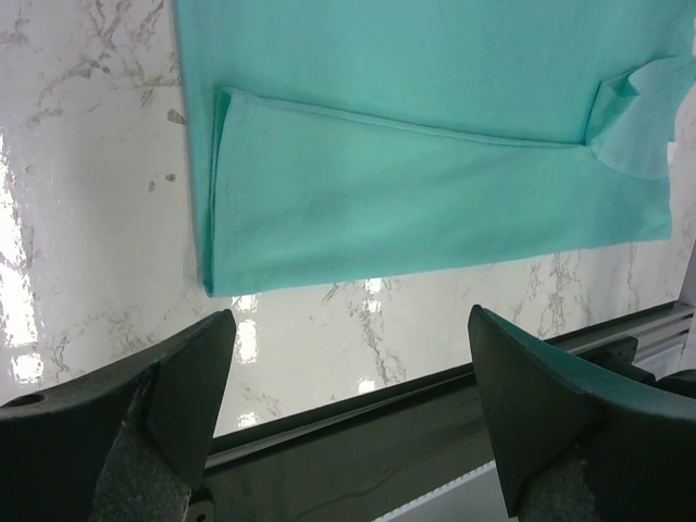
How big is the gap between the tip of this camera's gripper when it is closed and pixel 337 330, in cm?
19.0

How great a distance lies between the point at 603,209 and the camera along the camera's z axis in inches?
19.37

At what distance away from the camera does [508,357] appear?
0.11m

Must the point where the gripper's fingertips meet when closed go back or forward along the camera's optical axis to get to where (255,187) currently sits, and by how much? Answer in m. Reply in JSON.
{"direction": "forward", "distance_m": 0.121}

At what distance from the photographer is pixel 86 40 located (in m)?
0.21

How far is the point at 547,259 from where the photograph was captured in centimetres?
46.1

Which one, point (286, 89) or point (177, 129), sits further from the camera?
point (286, 89)

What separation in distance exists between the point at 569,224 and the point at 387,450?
1.004ft

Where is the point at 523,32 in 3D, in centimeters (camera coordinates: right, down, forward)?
(14.3, -19.5, 35.6)

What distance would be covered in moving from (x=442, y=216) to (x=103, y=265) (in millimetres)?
252

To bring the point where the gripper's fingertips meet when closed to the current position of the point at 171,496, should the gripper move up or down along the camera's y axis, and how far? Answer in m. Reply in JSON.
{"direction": "down", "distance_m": 0.035}

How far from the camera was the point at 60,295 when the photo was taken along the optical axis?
0.753 ft

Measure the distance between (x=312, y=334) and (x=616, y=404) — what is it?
0.27m

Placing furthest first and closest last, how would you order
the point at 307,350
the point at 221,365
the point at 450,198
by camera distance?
the point at 450,198, the point at 307,350, the point at 221,365

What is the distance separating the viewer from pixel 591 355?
0.56 metres

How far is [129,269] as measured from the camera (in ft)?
0.80

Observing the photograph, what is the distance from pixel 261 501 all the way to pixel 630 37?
0.56 metres

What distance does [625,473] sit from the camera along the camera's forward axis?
63 millimetres

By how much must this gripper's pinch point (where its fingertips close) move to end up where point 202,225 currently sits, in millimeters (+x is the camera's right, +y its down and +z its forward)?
(-91, -41, 111)

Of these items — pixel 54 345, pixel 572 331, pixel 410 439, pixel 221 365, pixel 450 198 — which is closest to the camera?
pixel 221 365

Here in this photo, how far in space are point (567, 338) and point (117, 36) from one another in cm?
54.3

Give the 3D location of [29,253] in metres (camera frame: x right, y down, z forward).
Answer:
(-0.167, -0.005, 0.217)

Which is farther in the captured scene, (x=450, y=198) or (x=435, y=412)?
(x=435, y=412)

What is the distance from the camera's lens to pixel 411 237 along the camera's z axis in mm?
350

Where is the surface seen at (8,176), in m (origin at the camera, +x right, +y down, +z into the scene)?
(-0.168, -0.042, 0.205)

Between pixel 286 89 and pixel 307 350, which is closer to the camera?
pixel 286 89

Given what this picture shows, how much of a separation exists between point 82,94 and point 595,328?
60.4 cm
